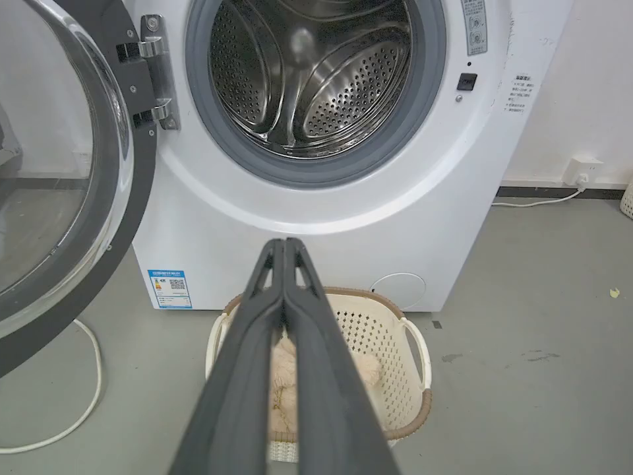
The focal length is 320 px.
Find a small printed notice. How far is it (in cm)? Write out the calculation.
Pixel: (168, 281)
Edge pixels: (154, 292), (187, 286)
Span in the image = √((187 - 154)² + (292 - 286)²) = 34 px
Physical span ≈ 6.8 cm
Depth = focal length × physical span / span in the image = 320 × 6.8 / 34 = 64.0 cm
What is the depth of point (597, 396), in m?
0.563
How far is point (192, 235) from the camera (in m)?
0.550
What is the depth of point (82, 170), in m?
0.346
